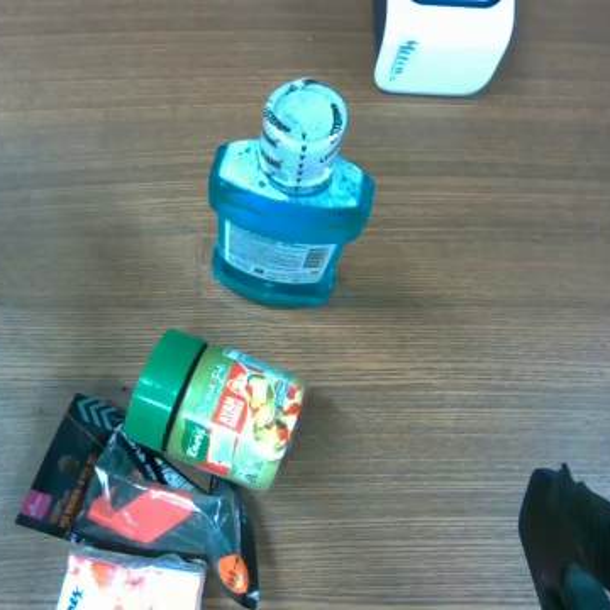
**Question:** In the end effector's frame, what's the up/down move from the current aim to the white barcode scanner?
a. 7.4 cm down
b. 7.4 cm up
**Answer:** b

**Question:** How far should I advance the hand so its fingertips are level with the white barcode scanner?
a. 21.2 cm
b. 35.2 cm
c. 58.4 cm
**Answer:** b

**Question:** lateral offset of the mouthwash bottle from the end effector's fingertips.
**Answer:** 1.8 cm right.

**Question:** How much does the wrist need to advance for the fingertips to be even with the mouthwash bottle?
a. 15.8 cm
b. 9.4 cm
**Answer:** a

**Question:** What vertical offset, in the gripper frame, lies between the mouthwash bottle and the gripper's approach axis?
**Answer:** 1.3 cm up.

